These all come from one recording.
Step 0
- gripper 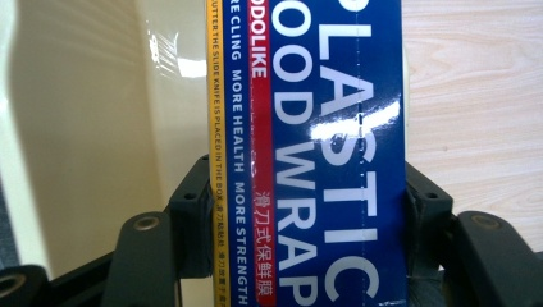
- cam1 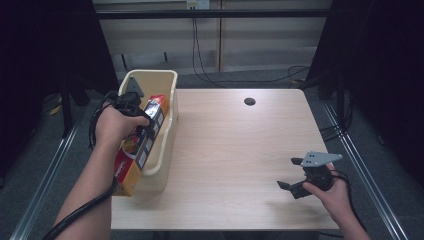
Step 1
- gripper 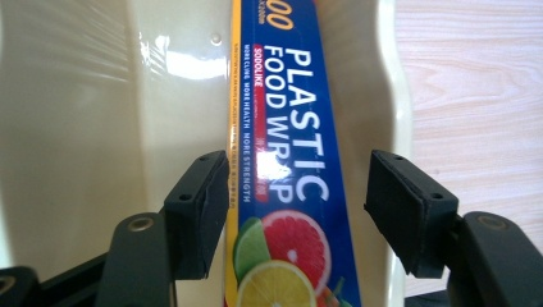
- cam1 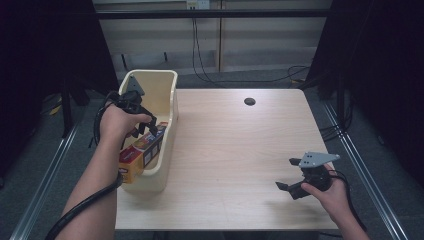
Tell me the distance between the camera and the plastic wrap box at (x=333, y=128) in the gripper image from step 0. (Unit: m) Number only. 0.078
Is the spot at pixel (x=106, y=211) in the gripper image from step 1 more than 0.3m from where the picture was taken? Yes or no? No.
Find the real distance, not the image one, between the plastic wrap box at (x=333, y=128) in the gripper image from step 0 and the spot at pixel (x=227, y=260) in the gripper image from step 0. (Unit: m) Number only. 0.048
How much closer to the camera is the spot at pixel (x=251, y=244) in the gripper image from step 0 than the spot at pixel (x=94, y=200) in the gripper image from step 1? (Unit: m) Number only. 0.077
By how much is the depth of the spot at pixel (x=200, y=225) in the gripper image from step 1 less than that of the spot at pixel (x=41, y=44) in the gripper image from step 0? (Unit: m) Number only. 0.045
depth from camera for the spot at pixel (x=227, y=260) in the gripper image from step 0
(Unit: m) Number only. 0.079
